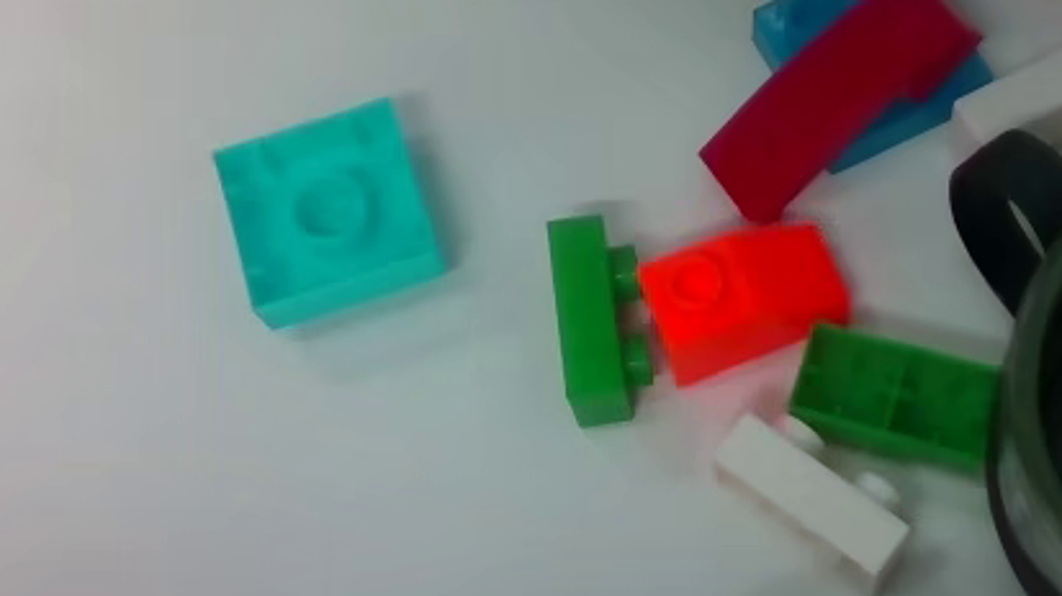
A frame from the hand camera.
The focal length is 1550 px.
width of the flat teal tile more than 2 cm? Answer: yes
To bring the flat teal tile to the green block at <901, 399>, is the motion to the right or to the left in the image? Answer: right
With respect to the picture, does the green block at <901, 399> head down or up to reach the red block at <744, 301>? Answer: up
How do I get the red block at <744, 301> to the location of the flat teal tile at <333, 209>? Answer in camera directions: left/right, up/down, forward/back. Use cm. Answer: 6.9 cm to the left, 1.6 cm up, 1.5 cm forward
